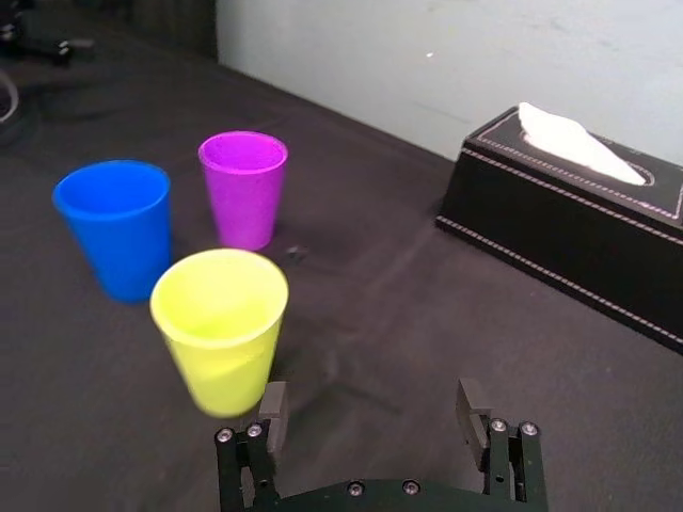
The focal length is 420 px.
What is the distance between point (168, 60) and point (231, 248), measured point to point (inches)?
18.8 in.
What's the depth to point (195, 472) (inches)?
8.6 in.
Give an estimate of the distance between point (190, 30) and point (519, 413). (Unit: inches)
37.9 in.
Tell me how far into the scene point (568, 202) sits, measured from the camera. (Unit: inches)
12.9 in.
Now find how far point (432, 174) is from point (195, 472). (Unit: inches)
15.7 in.
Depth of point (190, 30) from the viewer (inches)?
34.9 in.
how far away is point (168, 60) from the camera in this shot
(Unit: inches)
26.1 in.
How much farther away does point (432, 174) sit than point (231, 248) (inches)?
5.9 in.
